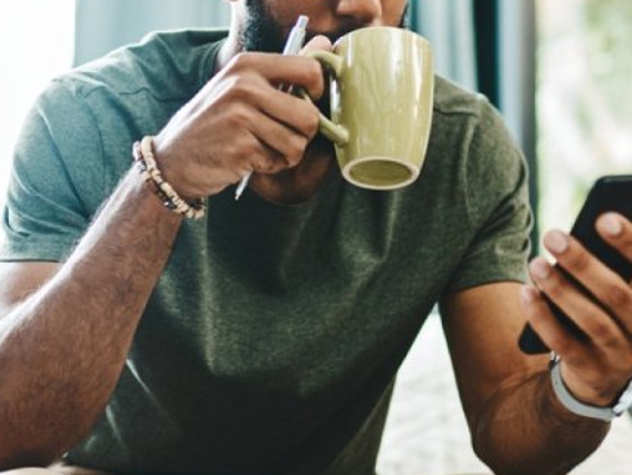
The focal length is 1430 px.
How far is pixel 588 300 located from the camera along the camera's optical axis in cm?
113

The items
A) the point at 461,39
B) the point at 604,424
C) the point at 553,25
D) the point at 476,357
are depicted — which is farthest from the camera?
the point at 553,25

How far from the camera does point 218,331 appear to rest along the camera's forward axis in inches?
56.1

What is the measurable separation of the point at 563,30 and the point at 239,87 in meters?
3.41

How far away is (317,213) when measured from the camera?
149cm

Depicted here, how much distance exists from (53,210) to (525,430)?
51 cm

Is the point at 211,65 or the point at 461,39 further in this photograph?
the point at 461,39

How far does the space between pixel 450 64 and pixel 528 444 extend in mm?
2033

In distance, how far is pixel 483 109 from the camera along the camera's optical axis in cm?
161

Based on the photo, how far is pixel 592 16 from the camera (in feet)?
14.7

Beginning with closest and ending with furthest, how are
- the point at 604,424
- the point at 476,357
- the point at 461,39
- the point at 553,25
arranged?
the point at 604,424, the point at 476,357, the point at 461,39, the point at 553,25

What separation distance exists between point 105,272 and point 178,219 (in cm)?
8

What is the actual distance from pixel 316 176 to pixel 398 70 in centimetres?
31

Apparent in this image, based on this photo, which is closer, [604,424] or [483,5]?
[604,424]

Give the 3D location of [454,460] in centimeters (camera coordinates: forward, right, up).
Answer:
(211, 20, -33)

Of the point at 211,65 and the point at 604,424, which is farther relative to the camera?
the point at 211,65

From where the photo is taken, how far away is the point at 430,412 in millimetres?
2176

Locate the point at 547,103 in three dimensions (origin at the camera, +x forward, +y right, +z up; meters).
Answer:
(4.37, 0.70, 0.40)

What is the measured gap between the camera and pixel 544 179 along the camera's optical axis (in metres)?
3.73

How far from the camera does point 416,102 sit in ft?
3.87

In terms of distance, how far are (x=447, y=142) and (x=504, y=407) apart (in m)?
0.32

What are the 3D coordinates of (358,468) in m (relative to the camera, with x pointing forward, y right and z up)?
(1.51, 0.04, -0.24)

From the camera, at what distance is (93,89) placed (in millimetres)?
1520
